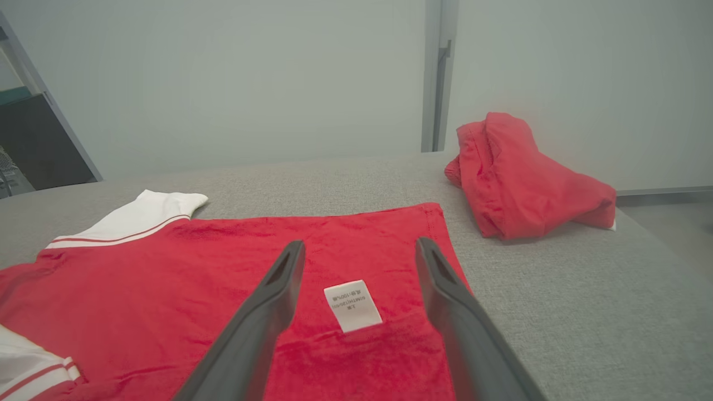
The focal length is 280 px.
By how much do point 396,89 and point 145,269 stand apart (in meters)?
0.618

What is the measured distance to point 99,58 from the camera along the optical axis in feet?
2.039

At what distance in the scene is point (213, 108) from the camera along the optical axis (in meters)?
0.688

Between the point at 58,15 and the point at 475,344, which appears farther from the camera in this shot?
the point at 58,15

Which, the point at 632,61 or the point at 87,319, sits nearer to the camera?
the point at 87,319

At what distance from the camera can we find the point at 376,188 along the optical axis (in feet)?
1.127

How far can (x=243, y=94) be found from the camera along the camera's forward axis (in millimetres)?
669

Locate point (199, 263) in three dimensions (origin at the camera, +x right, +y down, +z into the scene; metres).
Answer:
(-0.142, 0.036, 0.248)

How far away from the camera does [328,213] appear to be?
0.996ft

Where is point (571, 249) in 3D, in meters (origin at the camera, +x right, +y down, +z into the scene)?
(0.191, 0.024, 0.243)

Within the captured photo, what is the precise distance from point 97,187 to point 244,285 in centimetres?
43.3

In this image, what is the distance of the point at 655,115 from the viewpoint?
666 mm

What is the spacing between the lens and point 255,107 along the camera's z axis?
2.253ft

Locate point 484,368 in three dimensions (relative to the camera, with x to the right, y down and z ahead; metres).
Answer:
(0.028, 0.032, 0.061)

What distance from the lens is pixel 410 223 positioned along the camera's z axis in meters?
0.268

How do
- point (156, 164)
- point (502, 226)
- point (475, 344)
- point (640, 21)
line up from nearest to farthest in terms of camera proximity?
point (475, 344) < point (502, 226) < point (640, 21) < point (156, 164)

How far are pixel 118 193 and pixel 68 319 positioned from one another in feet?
0.884

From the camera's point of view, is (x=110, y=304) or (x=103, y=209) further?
(x=103, y=209)

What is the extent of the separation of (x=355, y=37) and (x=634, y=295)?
64.9 centimetres

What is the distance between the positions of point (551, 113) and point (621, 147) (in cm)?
24.1

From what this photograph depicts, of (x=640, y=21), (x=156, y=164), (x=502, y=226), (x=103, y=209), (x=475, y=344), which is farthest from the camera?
(x=156, y=164)

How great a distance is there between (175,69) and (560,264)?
82.9 cm

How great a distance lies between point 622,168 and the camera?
76.0 cm
